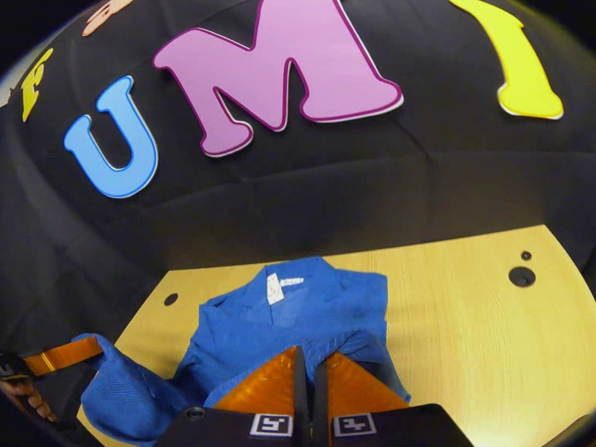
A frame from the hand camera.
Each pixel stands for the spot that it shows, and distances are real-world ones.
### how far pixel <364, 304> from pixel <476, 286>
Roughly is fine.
21 cm

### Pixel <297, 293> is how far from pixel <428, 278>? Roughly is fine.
26 cm

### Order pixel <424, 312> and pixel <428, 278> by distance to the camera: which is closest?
pixel <424, 312>

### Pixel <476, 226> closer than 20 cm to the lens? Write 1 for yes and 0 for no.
0

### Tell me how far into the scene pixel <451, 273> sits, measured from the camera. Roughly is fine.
39 cm

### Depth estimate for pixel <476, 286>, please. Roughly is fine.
33 cm

